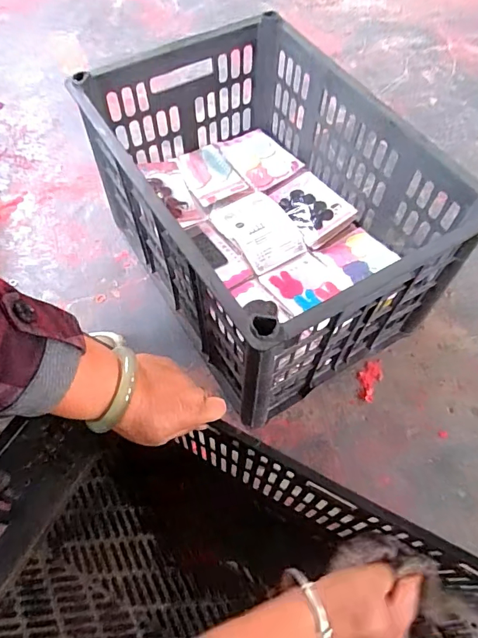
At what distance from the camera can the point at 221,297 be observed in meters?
0.438

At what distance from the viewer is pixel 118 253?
0.799 m

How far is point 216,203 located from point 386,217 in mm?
262

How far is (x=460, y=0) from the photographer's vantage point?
3.995ft

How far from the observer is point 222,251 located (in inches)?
26.64

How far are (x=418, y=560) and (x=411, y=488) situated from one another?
219 mm

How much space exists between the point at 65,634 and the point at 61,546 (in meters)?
0.092

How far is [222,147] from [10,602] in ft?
2.389

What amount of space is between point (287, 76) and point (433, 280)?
39.6 cm

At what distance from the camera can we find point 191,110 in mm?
722

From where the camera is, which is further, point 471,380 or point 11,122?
point 11,122

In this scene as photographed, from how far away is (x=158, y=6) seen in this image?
3.788ft

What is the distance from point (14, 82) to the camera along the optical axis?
3.339ft

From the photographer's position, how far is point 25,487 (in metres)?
0.479

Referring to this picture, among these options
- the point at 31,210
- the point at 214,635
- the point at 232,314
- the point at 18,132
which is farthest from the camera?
the point at 18,132

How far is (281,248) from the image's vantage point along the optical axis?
2.206ft

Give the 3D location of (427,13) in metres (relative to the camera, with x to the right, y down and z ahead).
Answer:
(0.491, -0.794, 1.179)

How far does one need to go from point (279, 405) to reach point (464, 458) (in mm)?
269

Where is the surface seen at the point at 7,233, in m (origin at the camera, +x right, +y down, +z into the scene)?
(-0.420, -0.154, 0.817)

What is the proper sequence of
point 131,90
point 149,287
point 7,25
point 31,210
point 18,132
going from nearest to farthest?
point 131,90, point 149,287, point 31,210, point 18,132, point 7,25

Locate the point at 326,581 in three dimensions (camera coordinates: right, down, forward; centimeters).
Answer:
(7.1, 21.0, 35.6)

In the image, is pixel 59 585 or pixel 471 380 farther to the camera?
pixel 471 380
